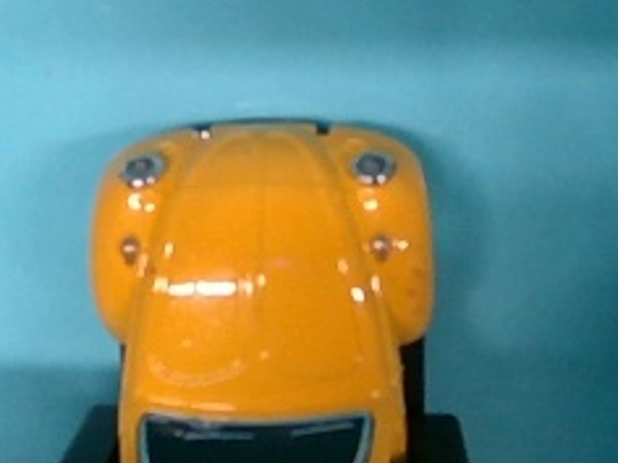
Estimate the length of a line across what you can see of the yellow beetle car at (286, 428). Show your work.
Physical size ~ 3.7 cm
Endpoints: (121, 428), (407, 428)
Size in pixels = 407 - 121 = 286 px
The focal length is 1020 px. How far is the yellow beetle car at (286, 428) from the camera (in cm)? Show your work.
Depth = focal length * physical size / size in pixels = 1020 * 3.7 / 286 = 13.2 cm
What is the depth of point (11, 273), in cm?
15.9
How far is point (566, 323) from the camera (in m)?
0.16
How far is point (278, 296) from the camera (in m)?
0.13
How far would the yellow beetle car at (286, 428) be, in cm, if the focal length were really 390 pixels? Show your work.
Depth = focal length * physical size / size in pixels = 390 * 3.7 / 286 = 5.0 cm
